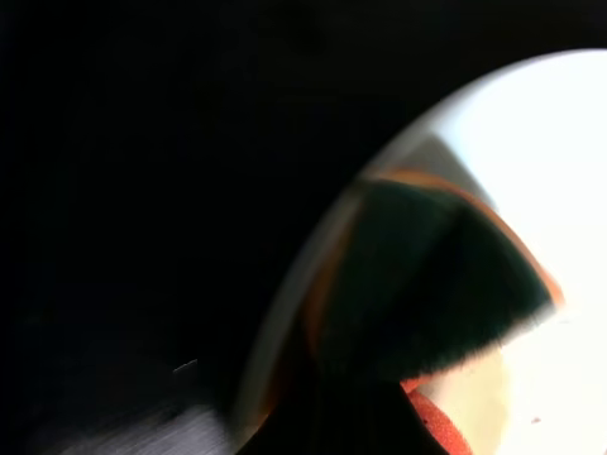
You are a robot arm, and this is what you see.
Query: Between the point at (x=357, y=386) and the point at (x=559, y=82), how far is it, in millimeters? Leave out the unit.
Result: 102
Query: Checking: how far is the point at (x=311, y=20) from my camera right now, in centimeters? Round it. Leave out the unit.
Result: 9
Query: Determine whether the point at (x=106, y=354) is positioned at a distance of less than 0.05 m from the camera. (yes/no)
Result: no
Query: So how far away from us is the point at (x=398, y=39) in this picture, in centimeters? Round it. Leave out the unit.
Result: 9
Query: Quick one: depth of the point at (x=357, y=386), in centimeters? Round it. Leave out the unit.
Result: 8
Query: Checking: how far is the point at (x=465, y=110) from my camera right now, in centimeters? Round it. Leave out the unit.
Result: 10
